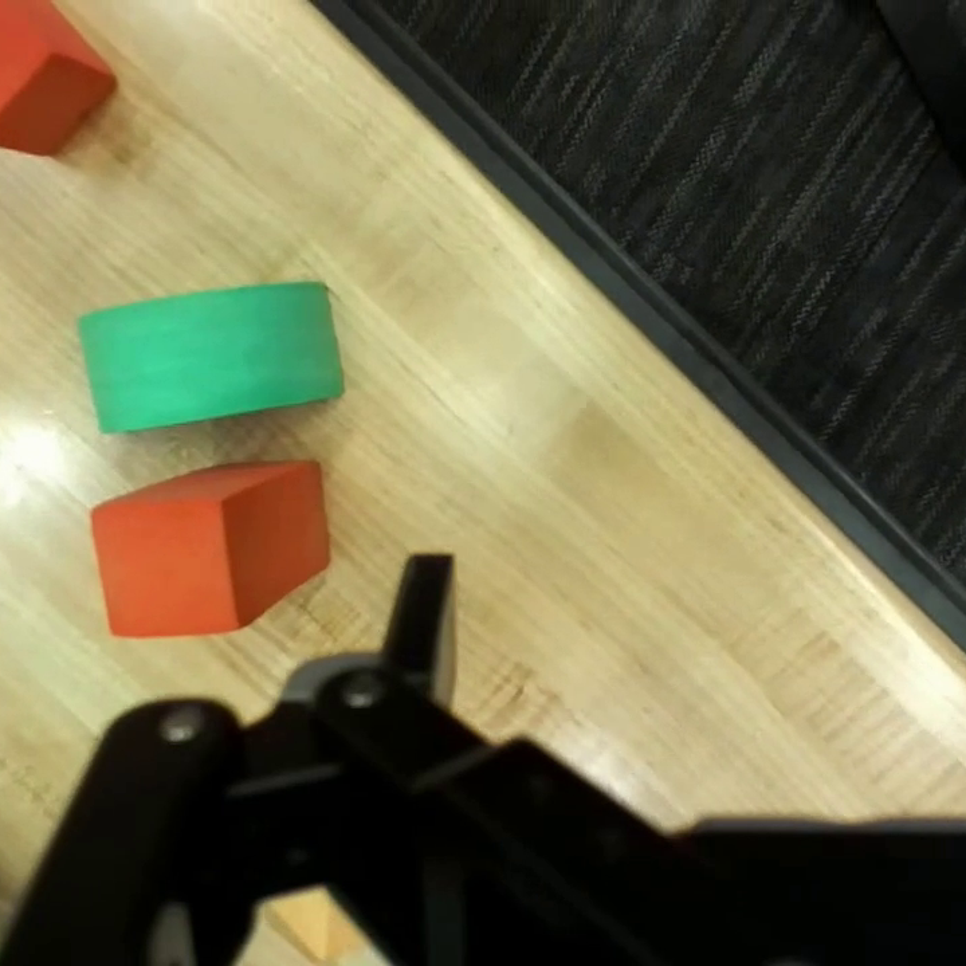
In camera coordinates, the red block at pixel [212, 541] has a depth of 25.6 centimeters.
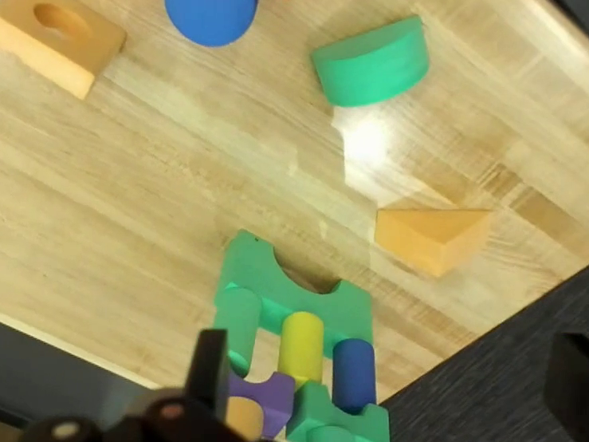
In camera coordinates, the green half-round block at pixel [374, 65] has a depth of 40.4 centimeters.
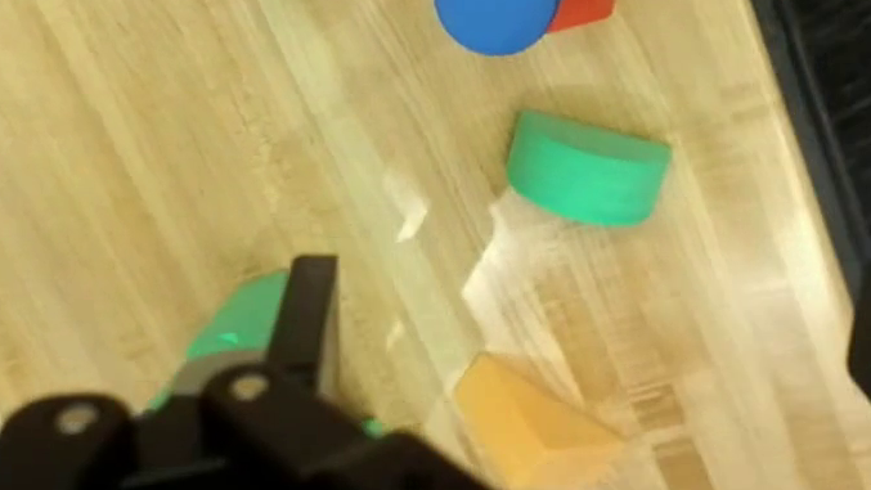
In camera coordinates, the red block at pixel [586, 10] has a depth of 44.1 centimeters.
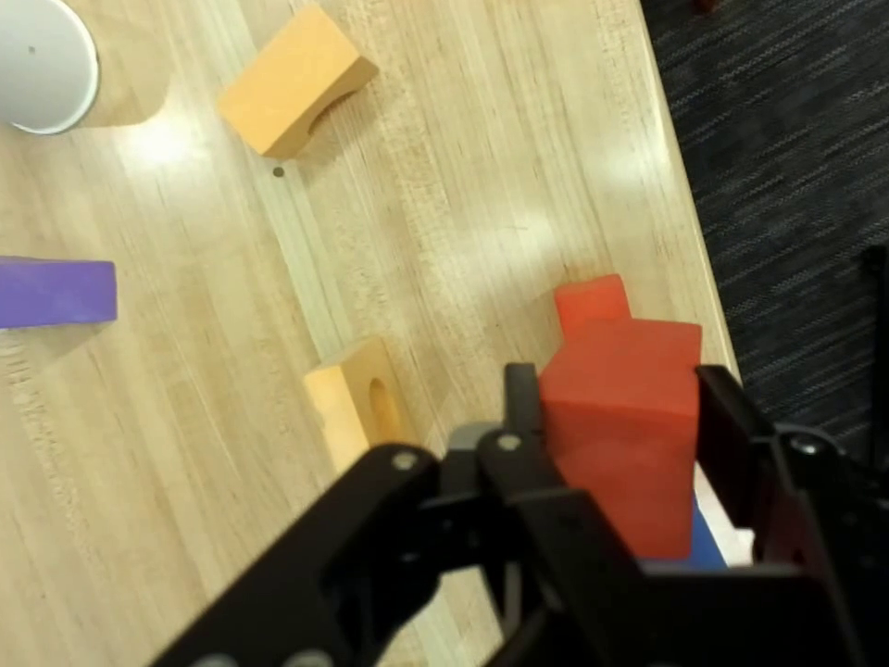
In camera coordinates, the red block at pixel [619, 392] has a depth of 15.6 centimeters.
